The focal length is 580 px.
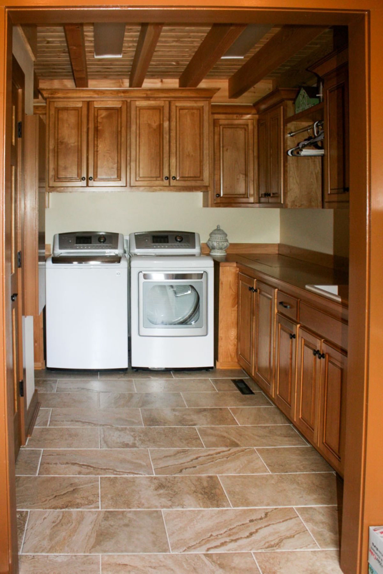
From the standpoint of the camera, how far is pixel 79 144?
494 centimetres

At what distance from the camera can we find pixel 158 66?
463cm

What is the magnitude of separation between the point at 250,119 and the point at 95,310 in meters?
2.16

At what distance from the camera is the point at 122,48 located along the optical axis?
13.1 ft

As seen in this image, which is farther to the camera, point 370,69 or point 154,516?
point 154,516

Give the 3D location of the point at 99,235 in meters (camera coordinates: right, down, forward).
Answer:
(-0.79, -0.44, 5.00)

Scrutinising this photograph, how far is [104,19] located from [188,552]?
196cm

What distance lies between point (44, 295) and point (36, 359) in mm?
1375

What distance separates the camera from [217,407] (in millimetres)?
3930

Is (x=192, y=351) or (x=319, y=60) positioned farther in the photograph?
(x=192, y=351)

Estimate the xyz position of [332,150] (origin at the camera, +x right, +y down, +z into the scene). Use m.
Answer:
(0.79, -0.77, 3.26)

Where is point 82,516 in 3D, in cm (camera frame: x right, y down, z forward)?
(-46, 98, 248)

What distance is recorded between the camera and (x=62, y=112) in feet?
16.1

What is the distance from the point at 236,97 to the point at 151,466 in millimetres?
3417

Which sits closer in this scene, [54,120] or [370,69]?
[370,69]

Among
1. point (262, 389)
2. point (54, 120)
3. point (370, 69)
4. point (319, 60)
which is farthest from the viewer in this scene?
point (54, 120)

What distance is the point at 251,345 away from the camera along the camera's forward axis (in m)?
4.29

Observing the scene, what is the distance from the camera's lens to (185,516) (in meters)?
2.50

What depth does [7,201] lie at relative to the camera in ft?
6.39

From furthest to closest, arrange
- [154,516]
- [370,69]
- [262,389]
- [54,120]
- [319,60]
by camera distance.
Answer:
1. [54,120]
2. [262,389]
3. [319,60]
4. [154,516]
5. [370,69]

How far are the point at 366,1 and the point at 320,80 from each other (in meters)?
1.70

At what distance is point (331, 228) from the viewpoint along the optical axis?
4289mm

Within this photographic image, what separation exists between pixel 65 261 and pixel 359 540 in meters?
3.26
